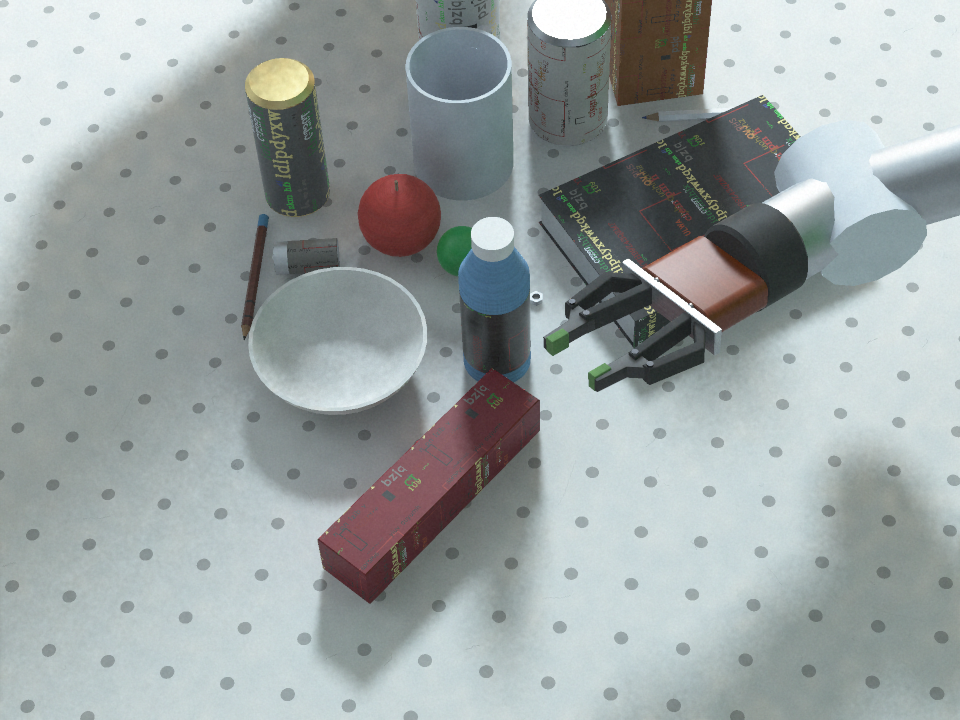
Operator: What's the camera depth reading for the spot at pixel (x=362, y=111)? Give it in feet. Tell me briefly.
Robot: Around 5.2 feet.
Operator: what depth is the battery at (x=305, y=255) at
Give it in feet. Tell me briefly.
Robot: I'd say 4.8 feet.
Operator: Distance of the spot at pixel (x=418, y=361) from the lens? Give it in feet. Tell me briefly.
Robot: Somewhere near 4.6 feet.
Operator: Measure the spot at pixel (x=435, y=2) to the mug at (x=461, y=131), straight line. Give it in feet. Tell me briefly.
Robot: It comes to 0.4 feet.
